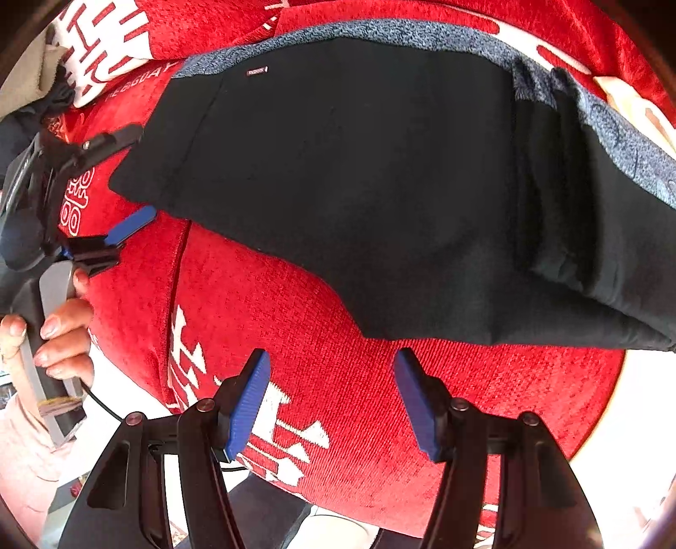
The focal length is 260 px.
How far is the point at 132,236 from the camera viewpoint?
212mm

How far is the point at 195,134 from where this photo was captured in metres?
0.167

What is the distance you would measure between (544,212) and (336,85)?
0.460ft

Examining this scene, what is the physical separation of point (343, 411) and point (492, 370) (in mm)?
87

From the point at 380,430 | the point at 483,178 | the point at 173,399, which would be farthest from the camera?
the point at 173,399

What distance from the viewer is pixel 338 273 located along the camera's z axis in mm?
126

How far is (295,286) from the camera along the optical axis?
0.487 ft

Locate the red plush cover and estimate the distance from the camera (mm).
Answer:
[380, 401], 133 mm

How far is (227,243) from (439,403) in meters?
0.163

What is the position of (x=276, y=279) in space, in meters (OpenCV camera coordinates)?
(-0.033, -0.005, 0.154)

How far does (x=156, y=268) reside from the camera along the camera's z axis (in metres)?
0.207

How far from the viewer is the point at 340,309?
13.9cm

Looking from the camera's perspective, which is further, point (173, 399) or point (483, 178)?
point (173, 399)

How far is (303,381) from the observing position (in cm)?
14.7

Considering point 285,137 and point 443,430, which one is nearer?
point 443,430

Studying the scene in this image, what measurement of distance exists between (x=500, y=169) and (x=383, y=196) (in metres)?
0.065

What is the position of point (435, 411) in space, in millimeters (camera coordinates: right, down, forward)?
(33, 40, 72)

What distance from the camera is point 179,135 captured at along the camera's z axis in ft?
0.567
